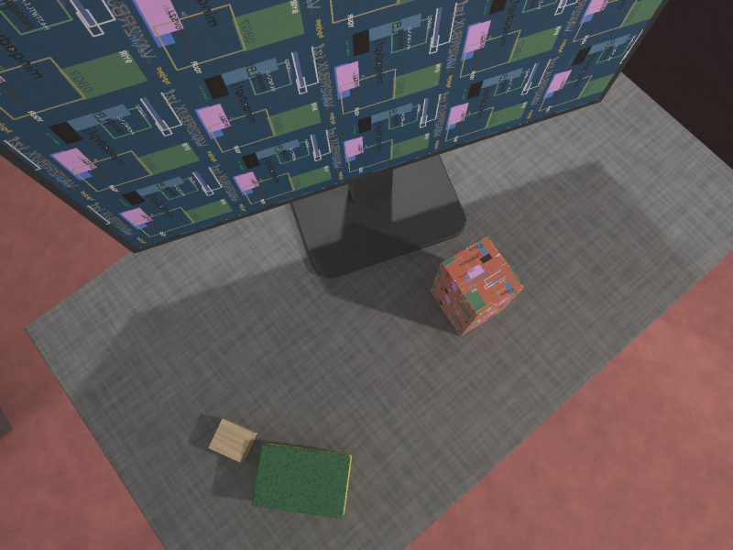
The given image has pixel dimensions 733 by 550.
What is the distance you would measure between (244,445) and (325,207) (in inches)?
12.78

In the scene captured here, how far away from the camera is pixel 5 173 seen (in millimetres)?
1847

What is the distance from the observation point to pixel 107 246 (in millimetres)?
1765

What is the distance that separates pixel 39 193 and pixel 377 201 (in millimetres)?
1557

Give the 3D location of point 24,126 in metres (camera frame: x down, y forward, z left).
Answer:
(-0.108, 0.398, 0.251)

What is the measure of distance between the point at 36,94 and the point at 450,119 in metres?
0.395

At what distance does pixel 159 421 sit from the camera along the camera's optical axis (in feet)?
2.234

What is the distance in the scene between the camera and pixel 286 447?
63.1 cm

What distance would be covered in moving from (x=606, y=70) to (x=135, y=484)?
738mm

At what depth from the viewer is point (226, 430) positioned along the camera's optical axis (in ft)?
2.149

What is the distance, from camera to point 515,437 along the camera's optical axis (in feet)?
2.185

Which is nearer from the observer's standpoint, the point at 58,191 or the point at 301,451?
the point at 58,191

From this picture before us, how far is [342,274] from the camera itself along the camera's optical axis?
0.722 metres

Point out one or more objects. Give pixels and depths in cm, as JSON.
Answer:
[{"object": "monitor", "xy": [290, 107], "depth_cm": 48.3}, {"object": "box", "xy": [475, 285], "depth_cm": 59.1}, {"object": "sponge", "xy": [302, 480], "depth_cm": 62.0}, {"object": "block", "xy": [233, 440], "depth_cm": 65.2}]

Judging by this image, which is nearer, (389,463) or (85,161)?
(85,161)

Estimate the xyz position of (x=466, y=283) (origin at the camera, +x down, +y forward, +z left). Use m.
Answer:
(0.009, 0.592, -0.109)

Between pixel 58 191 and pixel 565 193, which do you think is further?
pixel 565 193

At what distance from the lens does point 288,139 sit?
529 millimetres
